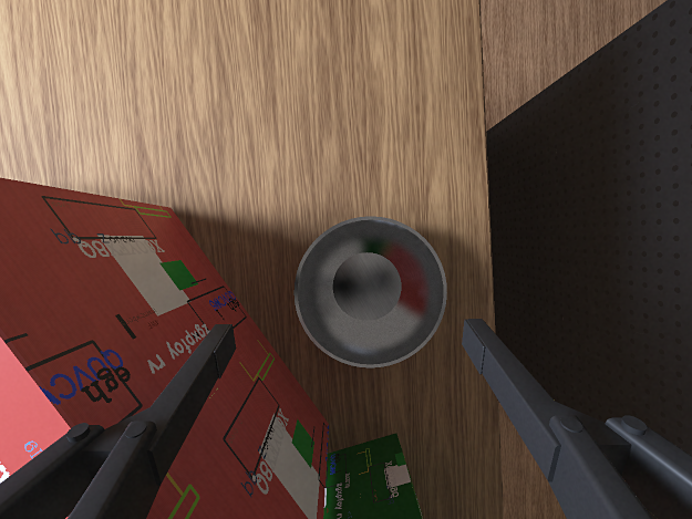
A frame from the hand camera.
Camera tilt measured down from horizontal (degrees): 86
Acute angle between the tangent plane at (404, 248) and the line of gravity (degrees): 47
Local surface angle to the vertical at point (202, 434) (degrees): 0
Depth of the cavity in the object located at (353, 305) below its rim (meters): 0.03
